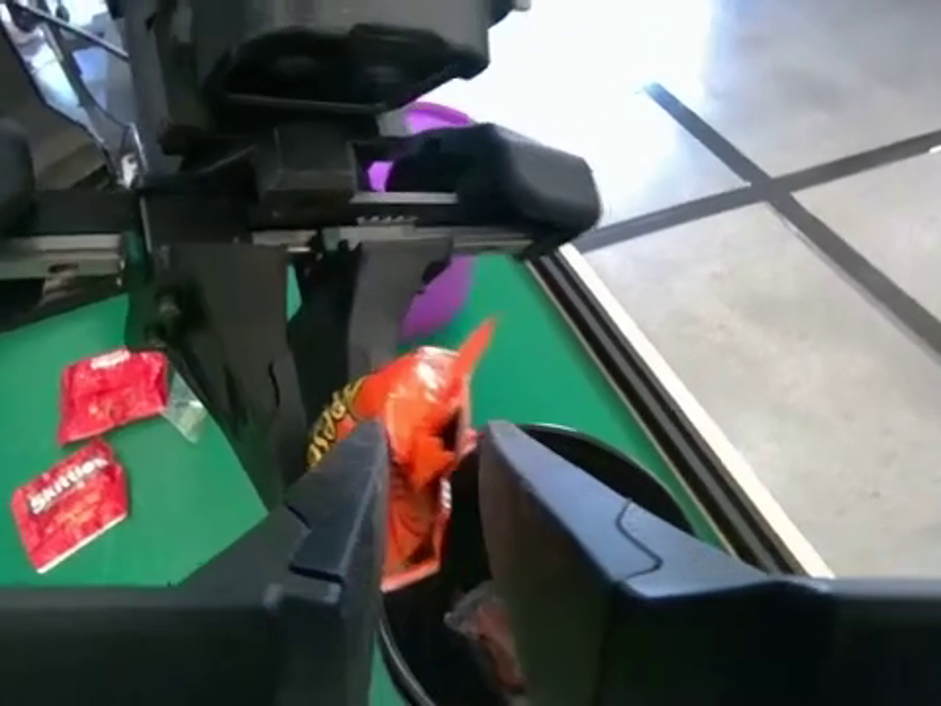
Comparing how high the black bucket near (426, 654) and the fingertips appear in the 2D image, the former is lower.
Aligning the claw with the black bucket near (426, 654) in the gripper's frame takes 0.4 in right and 8.5 in down.
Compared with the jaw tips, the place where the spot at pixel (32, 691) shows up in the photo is lower.
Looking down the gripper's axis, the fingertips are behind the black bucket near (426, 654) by 6.5 in.
